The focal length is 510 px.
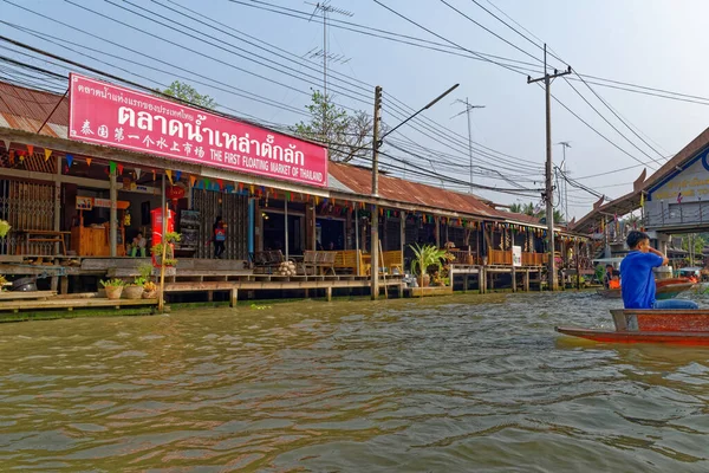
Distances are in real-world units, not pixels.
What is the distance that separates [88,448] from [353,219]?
17941mm

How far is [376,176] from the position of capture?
53.8 feet

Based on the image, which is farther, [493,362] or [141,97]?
[141,97]

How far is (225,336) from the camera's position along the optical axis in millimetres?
7734

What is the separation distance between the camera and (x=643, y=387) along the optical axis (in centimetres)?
448

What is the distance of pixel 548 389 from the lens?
14.4 feet

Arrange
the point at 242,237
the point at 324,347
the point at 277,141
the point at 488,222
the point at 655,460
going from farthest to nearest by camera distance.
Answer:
the point at 488,222
the point at 242,237
the point at 277,141
the point at 324,347
the point at 655,460

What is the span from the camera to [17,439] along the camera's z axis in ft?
10.5

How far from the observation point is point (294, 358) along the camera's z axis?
585cm

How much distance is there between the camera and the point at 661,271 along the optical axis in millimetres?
18766

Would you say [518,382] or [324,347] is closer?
[518,382]

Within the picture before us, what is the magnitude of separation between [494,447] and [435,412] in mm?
752

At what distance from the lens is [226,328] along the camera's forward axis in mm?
8781

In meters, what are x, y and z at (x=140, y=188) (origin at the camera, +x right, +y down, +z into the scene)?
(-6.08, -1.36, 14.49)

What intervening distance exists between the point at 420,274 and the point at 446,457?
1651 cm

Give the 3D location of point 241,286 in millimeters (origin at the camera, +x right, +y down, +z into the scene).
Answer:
(-2837, 1263, 12844)

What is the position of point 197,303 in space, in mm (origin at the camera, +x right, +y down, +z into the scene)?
(-3879, 1654, 12656)

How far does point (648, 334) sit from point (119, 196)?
45.9 feet

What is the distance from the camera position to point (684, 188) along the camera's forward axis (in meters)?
26.8

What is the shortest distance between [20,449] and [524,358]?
481cm

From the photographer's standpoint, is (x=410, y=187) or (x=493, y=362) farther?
(x=410, y=187)

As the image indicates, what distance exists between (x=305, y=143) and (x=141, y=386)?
10.5 m

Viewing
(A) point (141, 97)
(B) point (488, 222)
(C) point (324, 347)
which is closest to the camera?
(C) point (324, 347)
